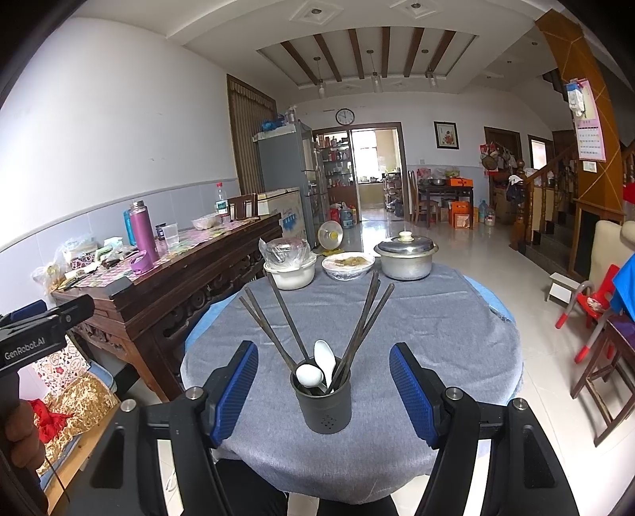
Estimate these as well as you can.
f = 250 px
The physical length of the plastic bag seen at (281, 253) comes to roughly 163 millimeters.
The dark utensil cup seen at (327, 414) appears at a camera distance of 291 millimeters.
Between the plastic bag seen at (281, 253) and the dark utensil cup seen at (327, 414), the distance is 560 millimeters.
Comparing the plastic bag seen at (281, 253) with the white spoon seen at (309, 375), the object at greater depth is the plastic bag.
The camera's distance to the metal pot seen at (406, 255) comes out to 715 millimeters.
